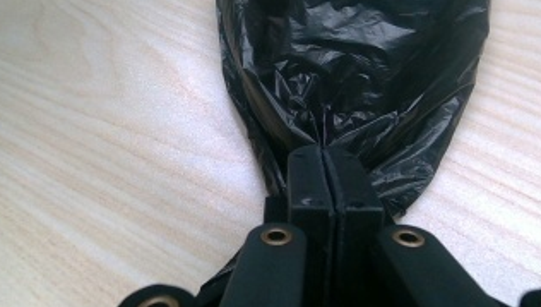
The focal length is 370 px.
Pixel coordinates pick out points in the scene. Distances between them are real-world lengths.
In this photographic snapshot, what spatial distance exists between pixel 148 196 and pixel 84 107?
4.5 cm

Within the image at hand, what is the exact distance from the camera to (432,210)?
101mm

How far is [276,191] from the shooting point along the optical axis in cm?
9.9

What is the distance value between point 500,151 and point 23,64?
0.585 ft

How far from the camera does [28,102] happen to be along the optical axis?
0.137 meters

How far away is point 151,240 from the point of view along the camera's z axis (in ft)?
0.360

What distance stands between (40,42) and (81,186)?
7.3cm

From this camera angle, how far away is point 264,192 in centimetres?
10.9

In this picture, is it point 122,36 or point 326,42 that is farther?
point 122,36

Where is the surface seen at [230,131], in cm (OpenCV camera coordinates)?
(-1.3, -0.7, 12.0)

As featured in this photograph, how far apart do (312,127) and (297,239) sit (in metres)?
0.042

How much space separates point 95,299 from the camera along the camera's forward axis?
0.102 meters

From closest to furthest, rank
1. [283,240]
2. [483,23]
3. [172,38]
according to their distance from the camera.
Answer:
[283,240]
[483,23]
[172,38]

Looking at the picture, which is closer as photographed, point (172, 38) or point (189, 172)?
point (189, 172)

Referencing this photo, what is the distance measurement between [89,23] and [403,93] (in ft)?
0.427

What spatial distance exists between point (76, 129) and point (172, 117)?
3.3 cm

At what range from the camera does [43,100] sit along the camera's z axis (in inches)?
5.38

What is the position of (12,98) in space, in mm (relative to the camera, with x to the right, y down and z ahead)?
(-94, -20, 137)

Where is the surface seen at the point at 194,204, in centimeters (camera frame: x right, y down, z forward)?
(-2.3, 1.6, 11.5)

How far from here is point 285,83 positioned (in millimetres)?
113

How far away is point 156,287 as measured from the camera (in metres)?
0.061

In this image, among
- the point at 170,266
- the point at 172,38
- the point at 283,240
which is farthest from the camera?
the point at 172,38

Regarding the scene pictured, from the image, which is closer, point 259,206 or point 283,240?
point 283,240
